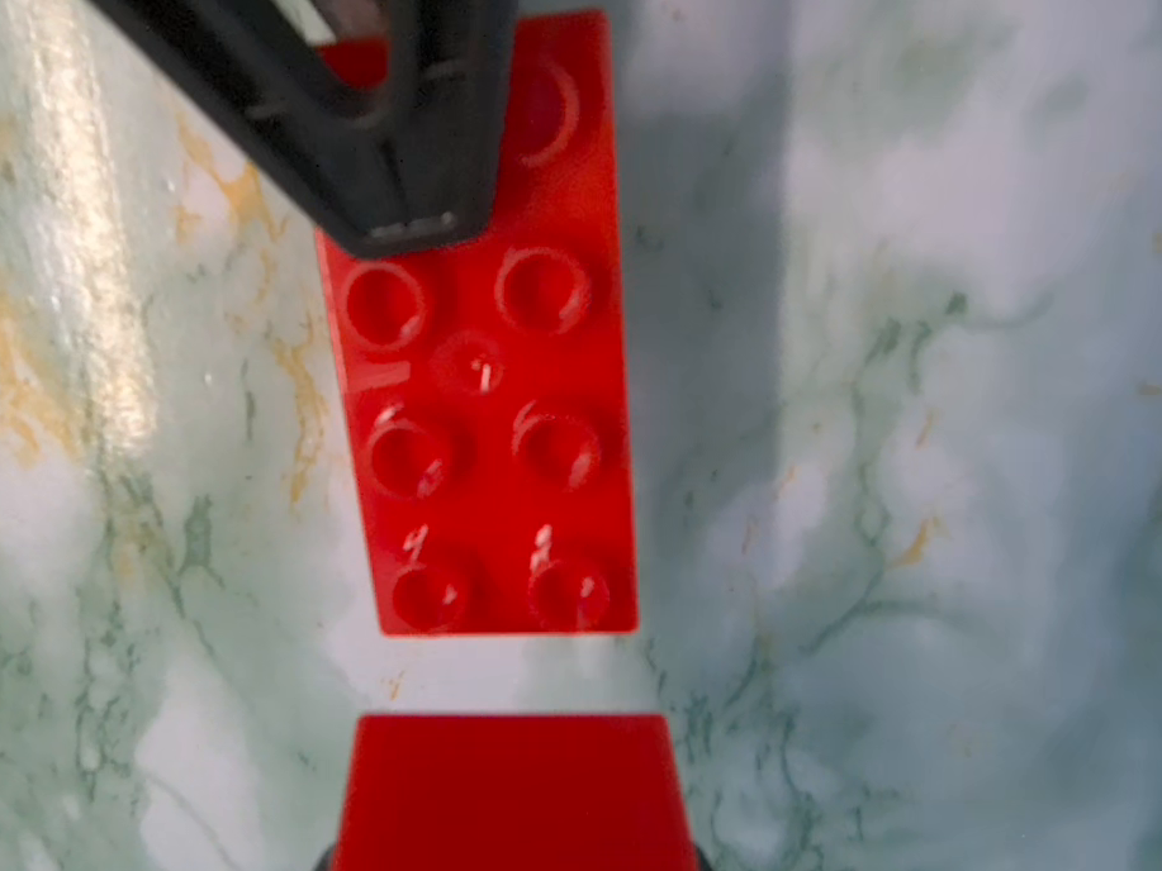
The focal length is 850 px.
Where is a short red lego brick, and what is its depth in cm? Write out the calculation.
Location: (483, 327)
Edge pixels: (334, 335), (621, 321)
Size in the image = sqrt((621 - 334)^2 + (335 - 321)^2) = 287 px
Real size ≈ 2.9 cm
Depth = focal length * real size / size in the image = 850 * 2.9 / 287 = 8.6 cm
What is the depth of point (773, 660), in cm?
14.6
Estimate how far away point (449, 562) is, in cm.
9.3
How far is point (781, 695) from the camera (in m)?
0.148
